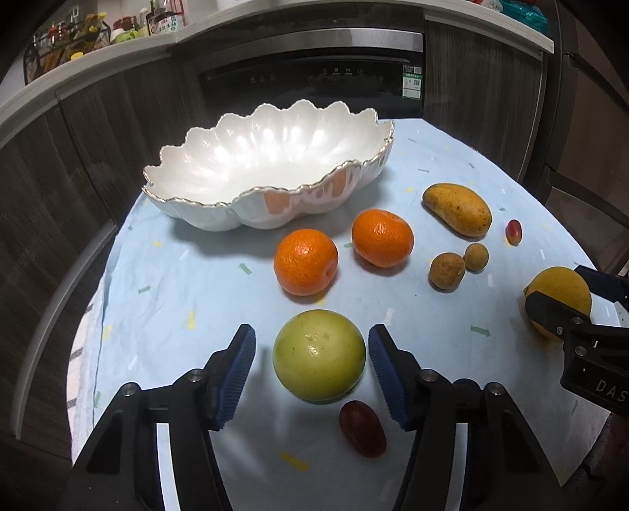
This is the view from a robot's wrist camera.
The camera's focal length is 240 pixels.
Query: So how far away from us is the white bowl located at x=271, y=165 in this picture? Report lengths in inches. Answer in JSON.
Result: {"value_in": 11.8}
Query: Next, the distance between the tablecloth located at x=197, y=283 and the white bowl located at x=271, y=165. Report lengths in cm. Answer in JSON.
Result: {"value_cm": 19.5}
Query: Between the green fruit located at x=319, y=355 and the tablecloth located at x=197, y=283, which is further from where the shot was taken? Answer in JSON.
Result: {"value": "tablecloth"}
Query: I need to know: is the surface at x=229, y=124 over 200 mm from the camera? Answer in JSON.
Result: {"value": true}
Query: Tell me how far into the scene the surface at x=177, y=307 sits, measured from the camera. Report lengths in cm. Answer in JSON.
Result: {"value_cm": 16.8}
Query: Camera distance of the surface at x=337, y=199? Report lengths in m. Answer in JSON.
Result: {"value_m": 0.182}
